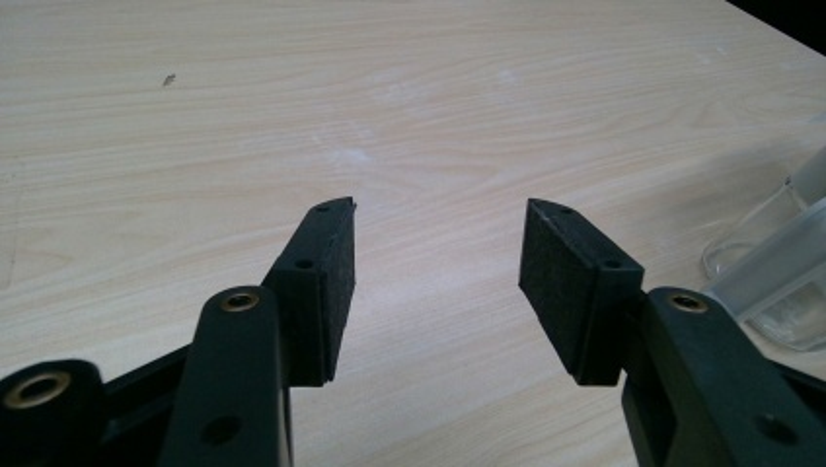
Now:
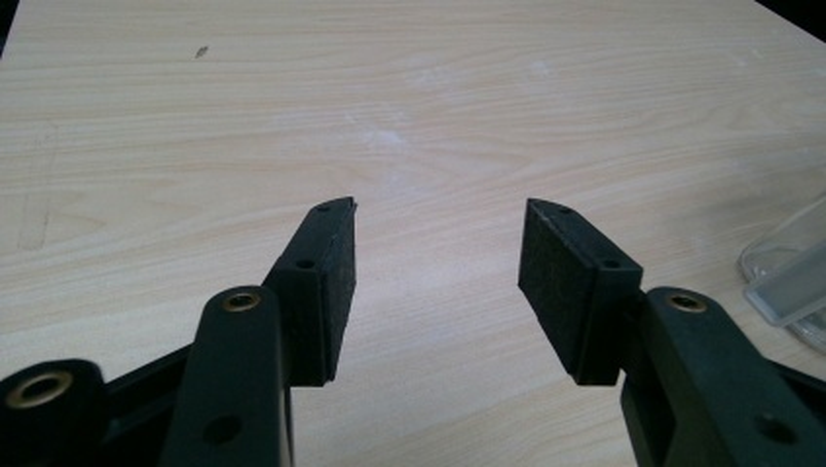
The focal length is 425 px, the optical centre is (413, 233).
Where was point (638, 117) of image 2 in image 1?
[603, 121]
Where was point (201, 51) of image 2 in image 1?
[169, 79]
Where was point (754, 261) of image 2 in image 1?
[715, 259]
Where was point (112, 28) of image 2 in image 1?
[78, 61]
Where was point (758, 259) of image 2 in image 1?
[719, 257]
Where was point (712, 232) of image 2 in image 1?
[676, 232]
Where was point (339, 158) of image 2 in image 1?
[306, 179]
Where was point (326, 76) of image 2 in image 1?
[293, 98]
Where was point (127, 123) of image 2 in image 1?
[95, 156]
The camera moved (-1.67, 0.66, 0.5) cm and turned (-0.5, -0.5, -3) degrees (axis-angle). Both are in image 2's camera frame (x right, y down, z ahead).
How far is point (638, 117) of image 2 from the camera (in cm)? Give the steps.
In image 1: (603, 121)
Lens distortion: small
Without the rotation = (603, 121) rotated by (0.5, 0.5, 3) degrees = (614, 127)
Shift in x = 614 − 638 = -24 px
Pixels from centre = 614 − 413 = 201 px
Depth = (focal length × move right − pixels from centre × move ahead) ÷ shift = (425 × (-1.67) − 201 × 0.5) ÷ (-24) = (-709.75 − 100.5) ÷ (-24) = -810.25 ÷ (-24) = 33.8 cm
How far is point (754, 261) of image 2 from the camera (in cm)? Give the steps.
In image 1: (715, 259)
Lens distortion: small
Without the rotation = (715, 259) rotated by (0.5, 0.5, 3) degrees = (719, 271)
Shift in x = 719 − 754 = -35 px
Pixels from centre = 719 − 413 = 306 px
Depth = (focal length × move right − pixels from centre × move ahead) ÷ shift = (425 × (-1.67) − 306 × 0.5) ÷ (-35) = (-709.75 − 153) ÷ (-35) = -862.75 ÷ (-35) = 24.6 cm
